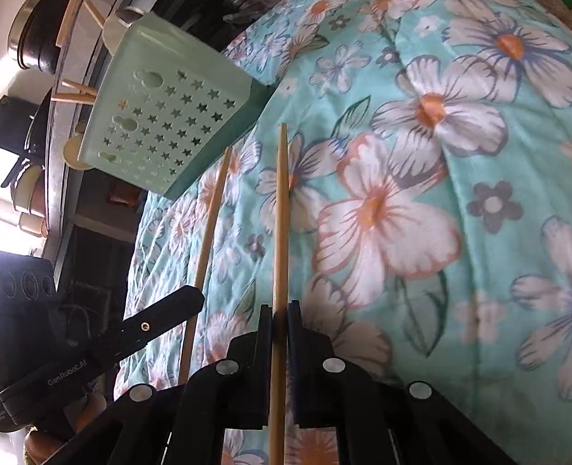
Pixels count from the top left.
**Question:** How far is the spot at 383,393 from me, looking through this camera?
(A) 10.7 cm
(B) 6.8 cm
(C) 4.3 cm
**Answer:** B

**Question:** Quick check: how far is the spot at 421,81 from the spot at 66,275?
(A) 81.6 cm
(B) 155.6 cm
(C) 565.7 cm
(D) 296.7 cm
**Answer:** B

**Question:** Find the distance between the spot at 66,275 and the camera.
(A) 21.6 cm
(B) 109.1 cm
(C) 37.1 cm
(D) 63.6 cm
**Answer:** B

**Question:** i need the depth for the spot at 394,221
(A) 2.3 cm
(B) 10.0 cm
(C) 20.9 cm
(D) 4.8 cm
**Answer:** B

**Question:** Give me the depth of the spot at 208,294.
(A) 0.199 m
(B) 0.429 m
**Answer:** A

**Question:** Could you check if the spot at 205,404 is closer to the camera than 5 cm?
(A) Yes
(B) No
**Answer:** B

